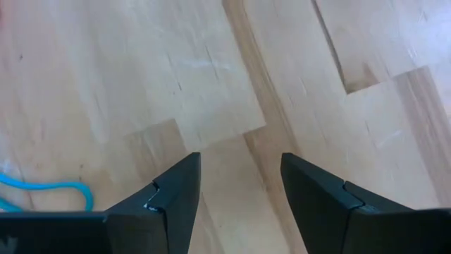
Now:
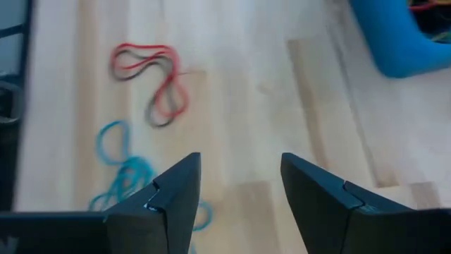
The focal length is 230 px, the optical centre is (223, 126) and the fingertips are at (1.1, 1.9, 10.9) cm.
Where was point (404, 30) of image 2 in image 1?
out of view
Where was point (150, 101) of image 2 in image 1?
out of view
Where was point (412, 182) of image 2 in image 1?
[398, 73]
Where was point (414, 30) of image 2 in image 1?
out of view
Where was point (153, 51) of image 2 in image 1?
out of view
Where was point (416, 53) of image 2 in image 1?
out of view
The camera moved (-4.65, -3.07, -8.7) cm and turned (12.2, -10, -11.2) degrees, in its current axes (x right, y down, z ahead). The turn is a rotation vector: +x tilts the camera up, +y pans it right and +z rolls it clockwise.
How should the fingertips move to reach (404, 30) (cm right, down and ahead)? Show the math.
In image 1: out of view, so can't triangulate
Estimated depth ≈ 16.2 cm
Right of the camera ≈ 13.0 cm
Down from the camera ≈ -6.9 cm
Offset = (right, down, depth) - fingertips = (13.0, -6.9, 16.2) - (1.1, 1.9, 10.9) = (11.9, -8.8, 5.3) cm
If I closed now, would that point be between the fingertips? no
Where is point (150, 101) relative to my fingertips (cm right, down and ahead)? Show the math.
In image 1: out of view, so can't triangulate
Estimated depth ≈ 25.0 cm
Right of the camera = (x - centre x) × depth / focal length = (150 - 223) × 25.0 / 230 = -7.9 cm
Down from the camera = (y - centre y) × depth / focal length = (101 - 126) × 25.0 / 230 = -2.7 cm
Offset = (right, down, depth) - fingertips = (-7.9, -2.7, 25.0) - (1.1, 1.9, 10.9) = (-9.0, -4.6, 14.1) cm
If I closed now, would that point be between the fingertips? no
